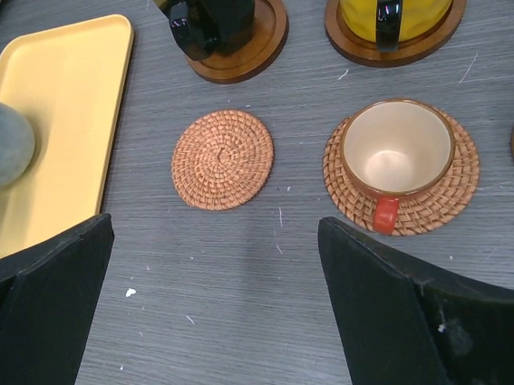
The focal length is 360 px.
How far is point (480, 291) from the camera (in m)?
0.069
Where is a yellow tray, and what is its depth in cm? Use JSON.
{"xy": [62, 76], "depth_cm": 44.4}
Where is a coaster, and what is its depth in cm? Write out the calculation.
Position in the image: (222, 158)
Edges: (222, 110), (222, 209)
Apparent span = 209 − 110 = 99 px
Actual span ≈ 9.5 cm
Depth = focal length × actual span ÷ apparent span = 360 × 9.5 ÷ 99 = 34.5 cm
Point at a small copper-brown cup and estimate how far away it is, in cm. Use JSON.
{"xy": [398, 142], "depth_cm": 24.8}
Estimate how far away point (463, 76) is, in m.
0.272
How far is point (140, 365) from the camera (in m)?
0.301
